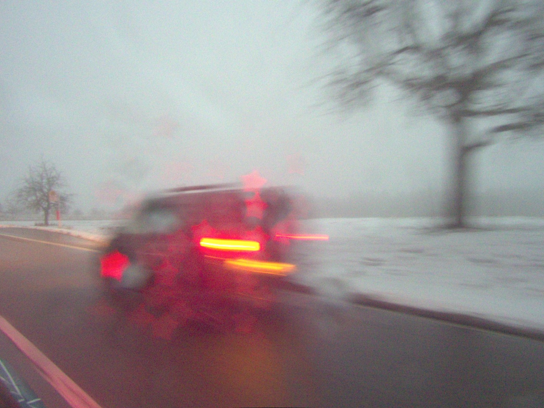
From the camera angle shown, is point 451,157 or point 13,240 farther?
point 13,240

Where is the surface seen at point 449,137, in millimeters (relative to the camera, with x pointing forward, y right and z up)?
(9269, 4879, 1785)

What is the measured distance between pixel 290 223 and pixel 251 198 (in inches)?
22.8

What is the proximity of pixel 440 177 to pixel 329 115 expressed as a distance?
8588mm

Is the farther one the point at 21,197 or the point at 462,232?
the point at 21,197

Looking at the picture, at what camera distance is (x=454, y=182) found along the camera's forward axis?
9.14 meters

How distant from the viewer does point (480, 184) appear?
363 inches

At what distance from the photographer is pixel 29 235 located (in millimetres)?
24121

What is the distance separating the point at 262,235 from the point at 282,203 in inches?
15.3

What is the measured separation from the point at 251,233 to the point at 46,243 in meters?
18.3

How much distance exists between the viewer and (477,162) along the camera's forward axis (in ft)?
29.6

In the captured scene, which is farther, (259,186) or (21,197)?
(21,197)

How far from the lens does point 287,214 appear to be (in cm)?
356

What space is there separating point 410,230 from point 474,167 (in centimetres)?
232

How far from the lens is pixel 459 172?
9037mm

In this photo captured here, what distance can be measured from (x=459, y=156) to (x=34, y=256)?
14366 millimetres

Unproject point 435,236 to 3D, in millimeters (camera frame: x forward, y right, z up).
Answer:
(8663, 4204, -808)

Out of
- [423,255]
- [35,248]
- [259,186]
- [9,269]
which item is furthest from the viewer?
[35,248]

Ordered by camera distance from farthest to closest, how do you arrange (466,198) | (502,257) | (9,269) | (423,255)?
(9,269) > (466,198) > (423,255) > (502,257)

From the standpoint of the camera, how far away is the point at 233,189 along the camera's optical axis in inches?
162

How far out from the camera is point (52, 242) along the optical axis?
17.8 m

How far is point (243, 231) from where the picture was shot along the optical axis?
3.65 metres

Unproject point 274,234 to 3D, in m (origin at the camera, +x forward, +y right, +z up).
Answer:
(3.62, 0.03, -0.32)
